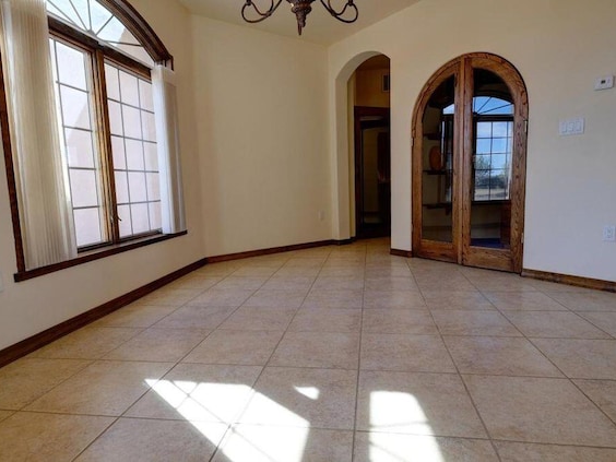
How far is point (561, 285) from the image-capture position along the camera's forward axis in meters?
3.33

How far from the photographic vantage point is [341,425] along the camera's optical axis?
152 cm

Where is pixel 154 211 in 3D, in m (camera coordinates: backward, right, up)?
(-3.97, -1.60, 0.20)

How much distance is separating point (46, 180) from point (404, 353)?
94.7 inches

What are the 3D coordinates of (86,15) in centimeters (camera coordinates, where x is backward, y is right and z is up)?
(-297, -172, 167)

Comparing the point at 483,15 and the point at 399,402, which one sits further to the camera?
the point at 483,15

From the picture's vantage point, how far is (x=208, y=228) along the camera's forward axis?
4.69 m

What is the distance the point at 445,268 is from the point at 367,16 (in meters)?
3.13

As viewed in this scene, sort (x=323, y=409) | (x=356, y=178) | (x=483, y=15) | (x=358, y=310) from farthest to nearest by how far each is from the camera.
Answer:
(x=356, y=178) → (x=483, y=15) → (x=358, y=310) → (x=323, y=409)

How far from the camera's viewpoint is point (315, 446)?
4.62 feet

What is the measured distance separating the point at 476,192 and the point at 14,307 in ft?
13.3

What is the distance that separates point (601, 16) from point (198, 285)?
13.6 feet

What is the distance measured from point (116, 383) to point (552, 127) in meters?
3.85

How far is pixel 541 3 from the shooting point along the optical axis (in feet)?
10.8

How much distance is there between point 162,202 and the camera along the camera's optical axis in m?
3.83

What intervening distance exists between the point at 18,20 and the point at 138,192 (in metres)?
1.74

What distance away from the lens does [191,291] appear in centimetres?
357

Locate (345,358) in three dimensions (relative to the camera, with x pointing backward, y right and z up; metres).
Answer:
(-2.08, 0.21, -0.71)

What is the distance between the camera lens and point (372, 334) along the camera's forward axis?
239 cm

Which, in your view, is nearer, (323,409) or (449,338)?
(323,409)

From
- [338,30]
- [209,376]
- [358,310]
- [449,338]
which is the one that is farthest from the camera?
[338,30]

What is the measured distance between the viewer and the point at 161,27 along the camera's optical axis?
147 inches

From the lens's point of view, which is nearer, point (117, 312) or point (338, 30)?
point (117, 312)
